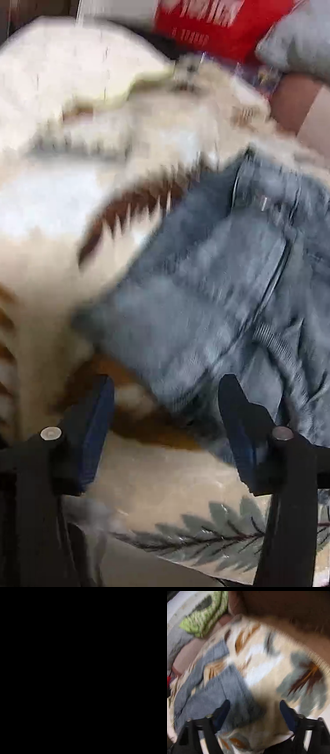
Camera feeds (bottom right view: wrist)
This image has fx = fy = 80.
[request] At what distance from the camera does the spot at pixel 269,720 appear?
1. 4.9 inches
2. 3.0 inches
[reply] 1
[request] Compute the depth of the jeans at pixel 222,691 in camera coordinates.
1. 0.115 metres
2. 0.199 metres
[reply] 2
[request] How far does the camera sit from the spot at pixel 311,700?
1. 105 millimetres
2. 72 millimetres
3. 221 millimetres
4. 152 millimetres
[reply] 1
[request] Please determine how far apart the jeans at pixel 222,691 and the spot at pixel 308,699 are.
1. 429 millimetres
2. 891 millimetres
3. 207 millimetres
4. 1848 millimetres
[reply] 3
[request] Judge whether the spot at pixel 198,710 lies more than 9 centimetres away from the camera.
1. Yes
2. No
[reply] 1
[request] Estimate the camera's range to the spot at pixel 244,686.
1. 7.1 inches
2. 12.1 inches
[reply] 1
